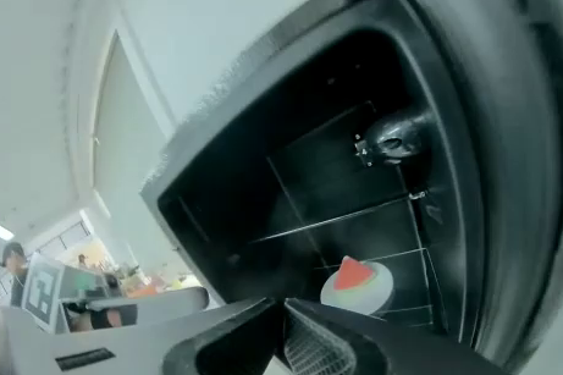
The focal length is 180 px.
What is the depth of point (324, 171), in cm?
43.5
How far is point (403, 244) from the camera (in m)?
0.431
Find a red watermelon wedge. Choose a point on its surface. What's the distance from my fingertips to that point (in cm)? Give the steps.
Where the fingertips would meet: at (272, 297), depth ≈ 10.7 cm
Red watermelon wedge: at (353, 275), depth ≈ 35.2 cm
Forward = object depth − fingertip depth = 35.2 − 10.7 = 24.5 cm
Right of the fingertips ≈ 14.8 cm
Down from the fingertips ≈ 7.8 cm
Distance = √(forward² + right² + down²) = √(24.5² + 14.8² + 7.8²) = 29.7 cm
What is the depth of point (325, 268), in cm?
54.6
